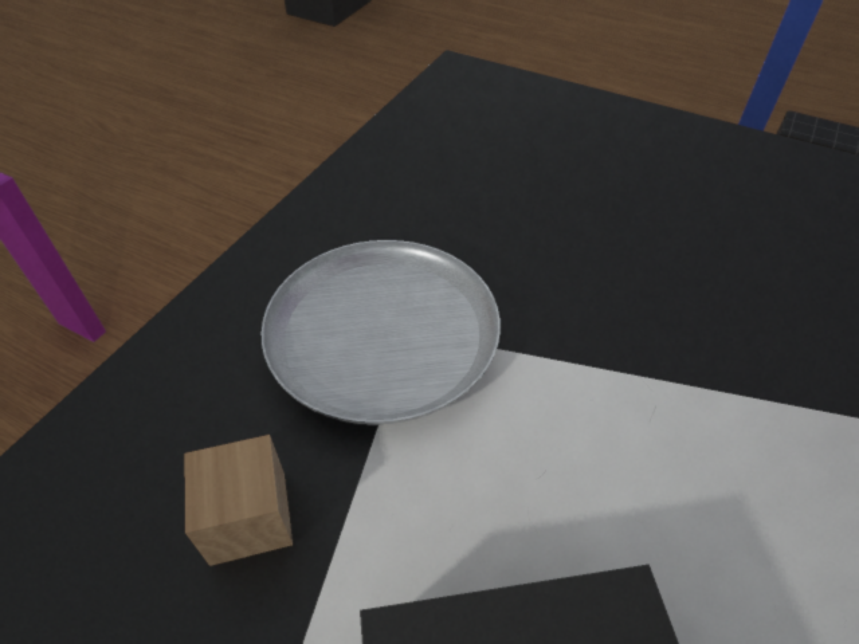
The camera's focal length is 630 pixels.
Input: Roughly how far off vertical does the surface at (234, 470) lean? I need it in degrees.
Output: 90°.
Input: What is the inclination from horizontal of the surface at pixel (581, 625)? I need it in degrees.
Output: 0°.
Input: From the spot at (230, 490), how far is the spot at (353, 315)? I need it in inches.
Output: 5.4 inches.
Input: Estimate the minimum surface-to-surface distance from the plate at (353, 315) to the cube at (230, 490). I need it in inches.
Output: 1.2 inches.
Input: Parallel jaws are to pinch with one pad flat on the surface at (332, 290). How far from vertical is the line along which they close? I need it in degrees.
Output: 0°.
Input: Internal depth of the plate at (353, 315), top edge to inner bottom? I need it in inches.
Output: 0.4 inches.
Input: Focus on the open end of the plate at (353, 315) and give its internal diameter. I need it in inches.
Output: 5.3 inches.
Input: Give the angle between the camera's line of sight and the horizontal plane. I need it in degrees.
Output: 49°.
